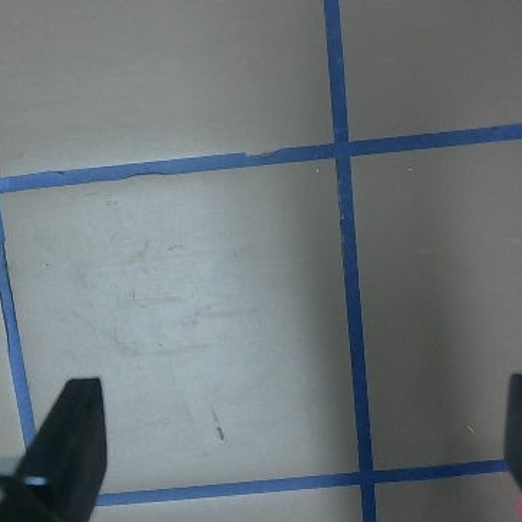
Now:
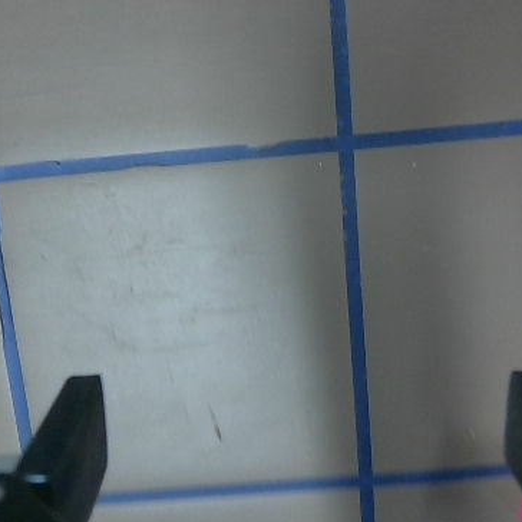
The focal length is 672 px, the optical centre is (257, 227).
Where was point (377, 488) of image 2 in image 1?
[378, 484]
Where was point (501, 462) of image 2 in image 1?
[501, 460]
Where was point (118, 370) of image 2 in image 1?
[121, 373]
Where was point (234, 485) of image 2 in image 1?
[237, 484]
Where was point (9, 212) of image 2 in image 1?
[14, 222]
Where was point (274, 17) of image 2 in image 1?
[271, 28]
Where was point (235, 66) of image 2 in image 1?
[233, 76]
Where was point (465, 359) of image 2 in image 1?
[462, 358]
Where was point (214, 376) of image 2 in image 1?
[216, 378]
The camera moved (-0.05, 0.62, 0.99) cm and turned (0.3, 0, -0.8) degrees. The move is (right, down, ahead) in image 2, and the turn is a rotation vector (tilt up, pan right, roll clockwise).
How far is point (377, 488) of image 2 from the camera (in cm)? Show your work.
Same point in image 1: (378, 484)
Lens distortion: small
Without the rotation = (378, 484) rotated by (-0.3, 0, 0.8) degrees = (375, 490)
Shift in x = 375 - 377 = -2 px, too small to triangulate
Depth: about 47.9 cm
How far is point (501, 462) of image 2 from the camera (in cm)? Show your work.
Same point in image 1: (501, 460)
Lens distortion: small
Without the rotation = (501, 460) rotated by (-0.3, 0, 0.8) degrees = (498, 467)
Shift in y = 467 - 462 = 5 px, too small to triangulate
Depth: about 47.3 cm
